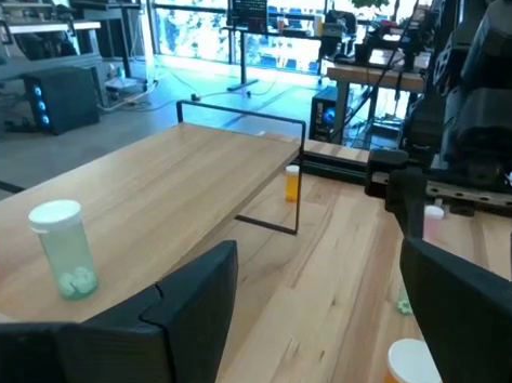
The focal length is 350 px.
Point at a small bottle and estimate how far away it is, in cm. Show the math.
Pixel: (56, 215)
Opposite edges: (52, 202), (74, 299)
Size in pixels = sqrt((74 - 52)**2 + (299 - 202)**2) = 99 px
True size ~ 6.5 cm
Distance from the camera = focal length * true size / size in pixels = 350 * 6.5 / 99 = 23.0 cm
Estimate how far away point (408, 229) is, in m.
0.284
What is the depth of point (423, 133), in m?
0.608
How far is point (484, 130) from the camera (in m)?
0.261
